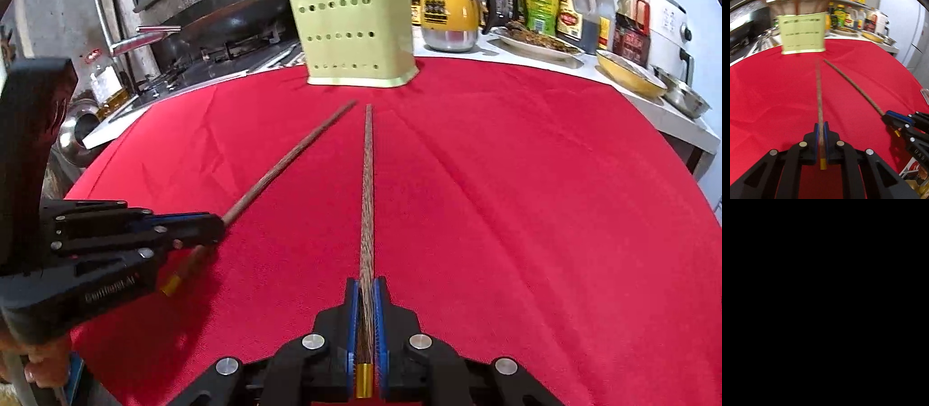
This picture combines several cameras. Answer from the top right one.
shallower of the holder seen at (803,33) and point (857,99):
point (857,99)
shallower of point (853,85) and point (832,35):
point (853,85)
shallower of point (877,111) and point (833,143):
point (833,143)
point (811,64) distance from lens (inches):
8.8
point (891,88) camera distance (inches):
8.4
3D distance between the holder seen at (803,33) and point (811,64) (inches):
4.1
